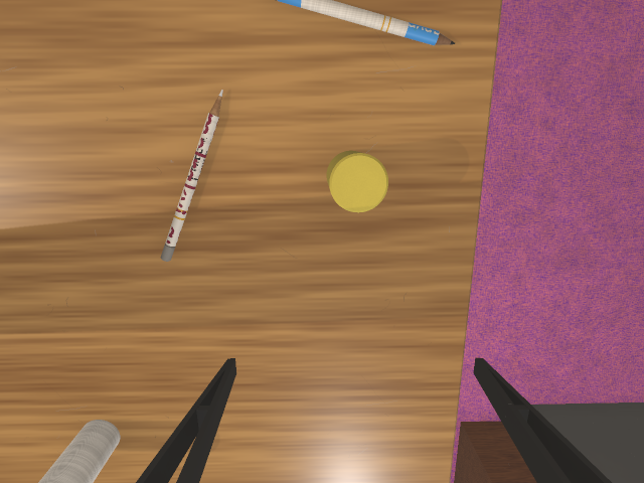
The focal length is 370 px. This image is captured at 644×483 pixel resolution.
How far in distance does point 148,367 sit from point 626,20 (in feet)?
4.395

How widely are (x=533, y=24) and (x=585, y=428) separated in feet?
3.972

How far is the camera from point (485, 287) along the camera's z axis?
3.807ft

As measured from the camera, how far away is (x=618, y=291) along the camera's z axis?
1.173m

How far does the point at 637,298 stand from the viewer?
1.181 m

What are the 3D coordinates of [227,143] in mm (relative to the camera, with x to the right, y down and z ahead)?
(-65, -68, 256)

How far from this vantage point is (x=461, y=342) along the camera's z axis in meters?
0.301

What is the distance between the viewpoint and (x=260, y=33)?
0.783 ft

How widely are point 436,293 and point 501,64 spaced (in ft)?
3.130

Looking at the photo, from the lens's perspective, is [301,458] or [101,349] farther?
[301,458]

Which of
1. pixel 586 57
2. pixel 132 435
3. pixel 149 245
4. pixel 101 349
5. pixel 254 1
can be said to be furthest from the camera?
pixel 586 57

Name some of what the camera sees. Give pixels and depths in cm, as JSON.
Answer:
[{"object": "cylinder", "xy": [357, 181], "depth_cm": 21.1}, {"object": "pen", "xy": [192, 179], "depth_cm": 25.5}]

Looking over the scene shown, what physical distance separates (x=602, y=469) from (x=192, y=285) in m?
1.295

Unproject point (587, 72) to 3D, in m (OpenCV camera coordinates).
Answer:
(0.719, -0.457, 1.000)

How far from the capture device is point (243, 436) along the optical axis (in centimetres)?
32.1

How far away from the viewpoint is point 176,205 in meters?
0.267

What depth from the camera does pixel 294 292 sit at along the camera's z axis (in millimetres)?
287

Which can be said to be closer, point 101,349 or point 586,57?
point 101,349
